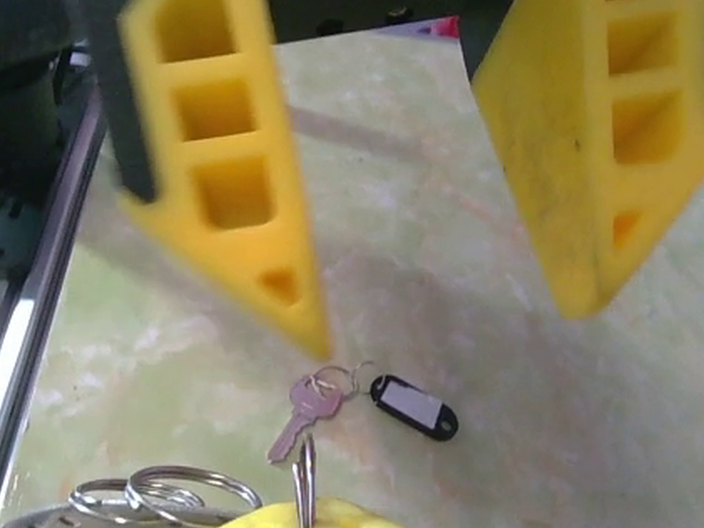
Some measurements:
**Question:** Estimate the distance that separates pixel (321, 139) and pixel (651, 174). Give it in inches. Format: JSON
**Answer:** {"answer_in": 15.3}

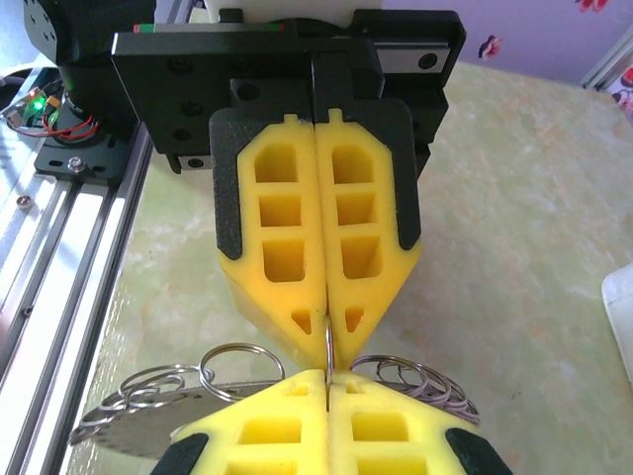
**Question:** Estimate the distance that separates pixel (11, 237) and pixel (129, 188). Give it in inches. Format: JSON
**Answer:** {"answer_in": 3.8}

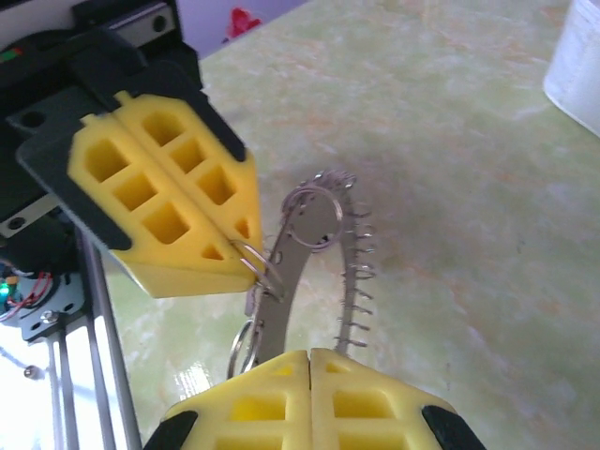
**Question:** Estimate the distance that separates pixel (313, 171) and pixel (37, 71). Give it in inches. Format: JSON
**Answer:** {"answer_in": 11.7}

